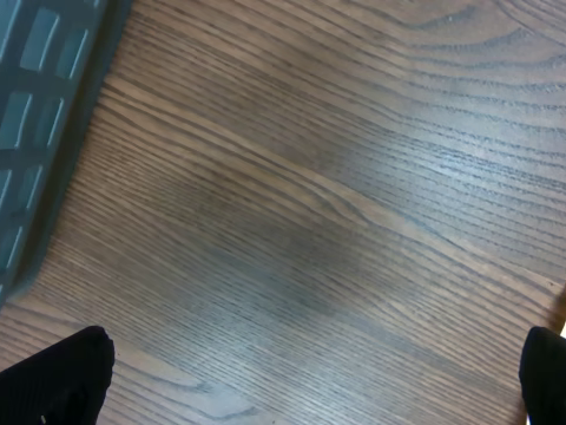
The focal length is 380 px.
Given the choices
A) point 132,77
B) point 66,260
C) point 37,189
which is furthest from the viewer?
point 66,260

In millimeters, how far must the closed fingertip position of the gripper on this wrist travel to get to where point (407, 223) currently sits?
153

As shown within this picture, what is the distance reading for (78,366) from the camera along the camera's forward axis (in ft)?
0.274

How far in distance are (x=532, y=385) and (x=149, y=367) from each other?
0.249 meters

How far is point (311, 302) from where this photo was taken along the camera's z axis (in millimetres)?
244

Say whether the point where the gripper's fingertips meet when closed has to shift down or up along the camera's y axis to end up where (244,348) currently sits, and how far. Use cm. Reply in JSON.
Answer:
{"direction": "down", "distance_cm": 5.6}

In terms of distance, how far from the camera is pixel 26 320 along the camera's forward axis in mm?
278

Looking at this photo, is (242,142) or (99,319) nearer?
(242,142)

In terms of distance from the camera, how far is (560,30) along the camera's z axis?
0.200m

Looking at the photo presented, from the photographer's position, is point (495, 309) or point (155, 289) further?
point (155, 289)

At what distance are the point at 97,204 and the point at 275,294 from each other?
0.129 meters

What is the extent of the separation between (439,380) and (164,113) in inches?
9.55

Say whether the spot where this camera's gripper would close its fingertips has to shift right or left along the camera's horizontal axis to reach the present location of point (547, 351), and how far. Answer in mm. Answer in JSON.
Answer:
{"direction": "right", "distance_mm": 50}

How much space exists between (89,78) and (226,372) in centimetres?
20.1

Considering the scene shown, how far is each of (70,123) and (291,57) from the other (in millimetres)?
134

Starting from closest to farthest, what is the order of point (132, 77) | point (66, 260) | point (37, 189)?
1. point (37, 189)
2. point (132, 77)
3. point (66, 260)

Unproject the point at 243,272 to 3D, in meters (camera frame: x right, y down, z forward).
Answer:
(-0.025, 0.038, 0.248)

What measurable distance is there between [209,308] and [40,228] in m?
0.115

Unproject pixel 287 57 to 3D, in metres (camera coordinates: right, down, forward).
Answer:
(0.003, -0.091, 0.225)

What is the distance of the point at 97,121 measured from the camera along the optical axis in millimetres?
249

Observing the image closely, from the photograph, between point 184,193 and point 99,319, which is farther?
point 99,319

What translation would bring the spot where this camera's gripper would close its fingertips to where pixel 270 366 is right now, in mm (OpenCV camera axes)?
(-14, 68, 160)

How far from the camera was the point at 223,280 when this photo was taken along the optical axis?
251 mm

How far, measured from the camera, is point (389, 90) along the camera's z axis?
0.219 meters

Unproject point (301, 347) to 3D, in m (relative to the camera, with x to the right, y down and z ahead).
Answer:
(0.012, 0.088, 0.250)

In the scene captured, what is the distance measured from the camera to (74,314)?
27.2cm

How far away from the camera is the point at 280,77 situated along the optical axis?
228 mm
